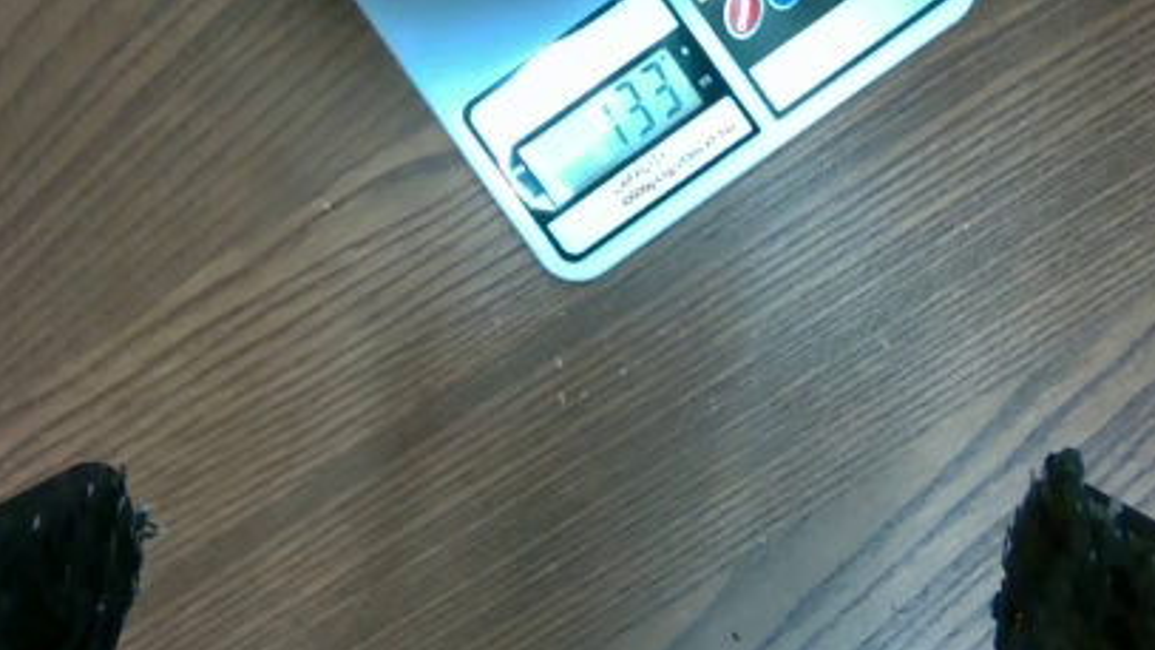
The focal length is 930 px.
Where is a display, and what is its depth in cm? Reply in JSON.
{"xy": [620, 120], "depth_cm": 26.7}
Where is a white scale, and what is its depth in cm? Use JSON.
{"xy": [625, 63], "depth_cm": 26.6}
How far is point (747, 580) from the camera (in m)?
0.28
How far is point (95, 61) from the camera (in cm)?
29.8
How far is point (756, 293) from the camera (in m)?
0.28
